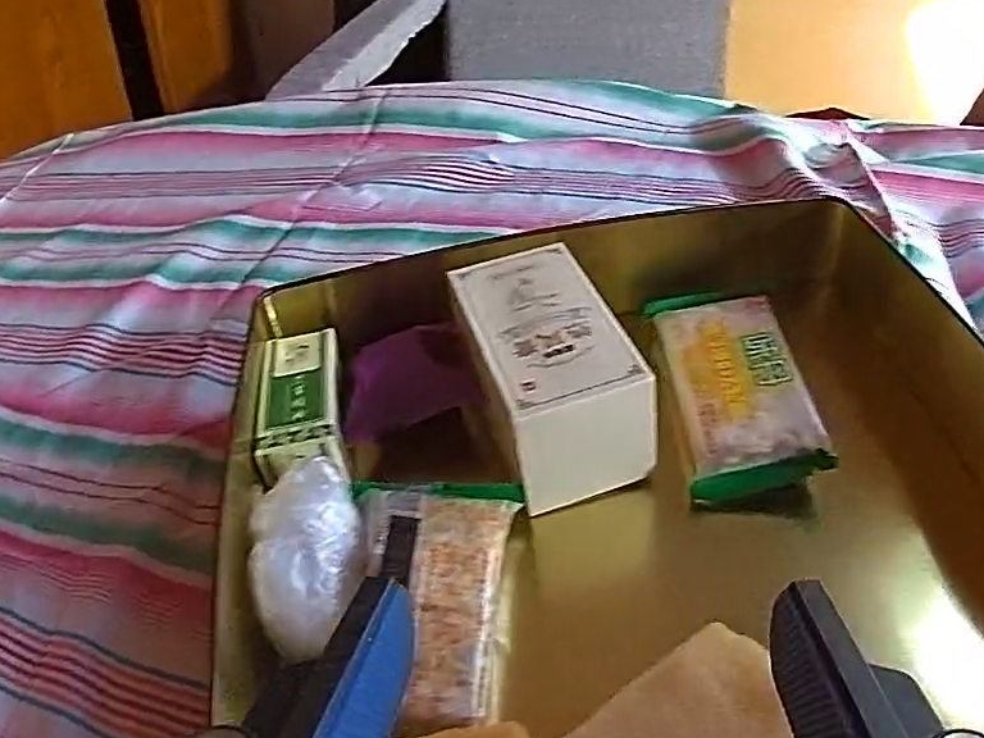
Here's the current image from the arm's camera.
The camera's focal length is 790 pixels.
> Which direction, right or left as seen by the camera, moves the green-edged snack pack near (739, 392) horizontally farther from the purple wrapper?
Right.
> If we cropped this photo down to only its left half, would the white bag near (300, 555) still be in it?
Yes.
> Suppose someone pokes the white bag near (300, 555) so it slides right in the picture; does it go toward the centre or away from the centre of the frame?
Toward the centre.
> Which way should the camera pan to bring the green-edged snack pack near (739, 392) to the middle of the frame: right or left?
Right.
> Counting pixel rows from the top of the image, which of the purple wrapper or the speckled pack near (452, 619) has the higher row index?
The speckled pack.
